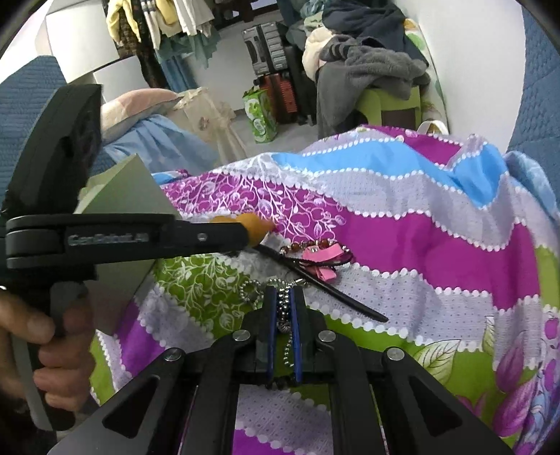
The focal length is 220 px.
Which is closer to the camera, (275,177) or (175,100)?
(275,177)

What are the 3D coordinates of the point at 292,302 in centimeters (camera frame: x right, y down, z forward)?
(0.6, 3.6, 10.3)

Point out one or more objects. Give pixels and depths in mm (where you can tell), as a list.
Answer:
- gourd (259, 225): 165 mm
- pink bow (322, 256): 179 mm
- silver bead chain (284, 305)
- black cord (336, 294)

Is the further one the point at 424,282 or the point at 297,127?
the point at 297,127

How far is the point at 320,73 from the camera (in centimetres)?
62.8

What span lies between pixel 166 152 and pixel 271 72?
117.2cm

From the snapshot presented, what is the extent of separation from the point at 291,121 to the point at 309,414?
1735 mm

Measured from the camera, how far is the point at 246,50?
1.629 metres

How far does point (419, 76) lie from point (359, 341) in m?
0.696

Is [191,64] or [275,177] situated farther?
[191,64]

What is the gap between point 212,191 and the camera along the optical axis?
11.27 inches

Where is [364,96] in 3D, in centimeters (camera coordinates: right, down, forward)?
(21.8, -34.0, 47.3)

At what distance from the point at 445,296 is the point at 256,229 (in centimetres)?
15.7

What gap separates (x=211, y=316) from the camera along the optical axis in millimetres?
170

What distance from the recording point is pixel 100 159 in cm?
37.0

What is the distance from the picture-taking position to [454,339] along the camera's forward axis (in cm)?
10.4

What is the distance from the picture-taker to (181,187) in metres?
0.297

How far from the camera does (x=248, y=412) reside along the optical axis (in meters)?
0.104
